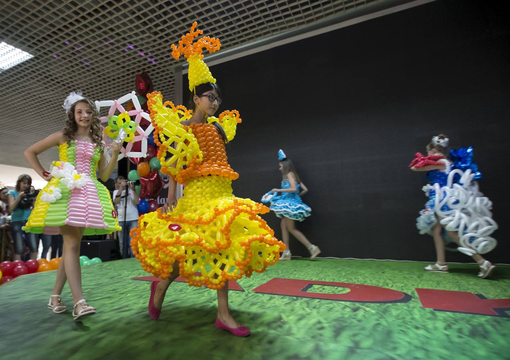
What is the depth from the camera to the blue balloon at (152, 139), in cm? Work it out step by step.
Opposite edges: (152, 131), (155, 145)
True size parallel to the image plane ≈ 27.5 cm
Apparent size = √((155 - 152)² + (145 - 131)²) = 14 px
Focal length ≈ 300 px
Depth = focal length · true size / apparent size = 300 · 27.5 / 14 = 589.3 cm
